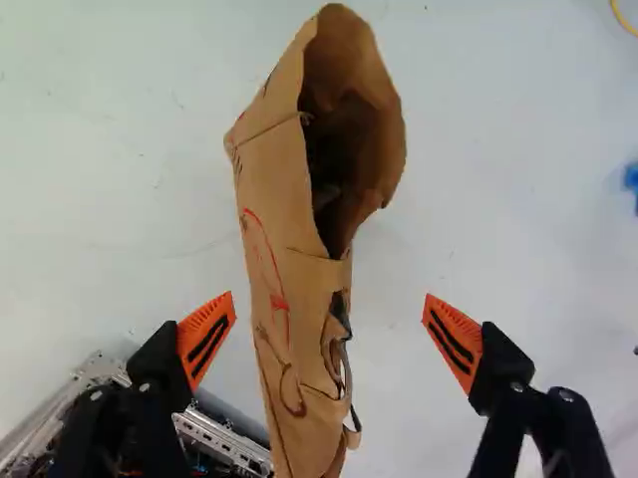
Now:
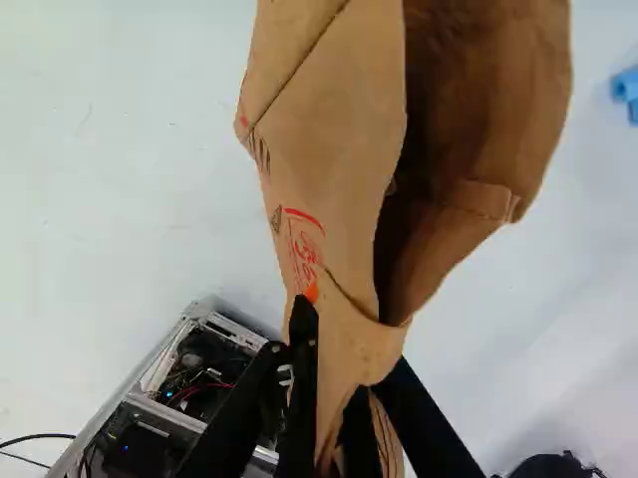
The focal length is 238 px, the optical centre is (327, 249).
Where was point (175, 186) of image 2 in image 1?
[99, 195]
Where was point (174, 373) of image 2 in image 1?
[54, 449]
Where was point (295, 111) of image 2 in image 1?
moved
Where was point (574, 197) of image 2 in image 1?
[571, 283]
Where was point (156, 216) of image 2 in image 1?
[65, 228]
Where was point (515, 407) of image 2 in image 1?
out of view
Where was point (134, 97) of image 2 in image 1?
[62, 71]
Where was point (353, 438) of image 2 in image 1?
on the gripper
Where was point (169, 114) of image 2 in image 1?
[106, 101]
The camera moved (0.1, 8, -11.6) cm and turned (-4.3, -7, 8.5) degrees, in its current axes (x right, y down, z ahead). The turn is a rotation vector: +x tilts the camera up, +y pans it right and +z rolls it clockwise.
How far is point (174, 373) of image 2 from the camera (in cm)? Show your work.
In image 1: (54, 449)
Lens distortion: too large to triangulate
Estimated depth ≈ 59.8 cm
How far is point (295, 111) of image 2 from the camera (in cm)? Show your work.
In image 1: it moved, so can't triangulate
Estimated depth ≈ 8.8 cm
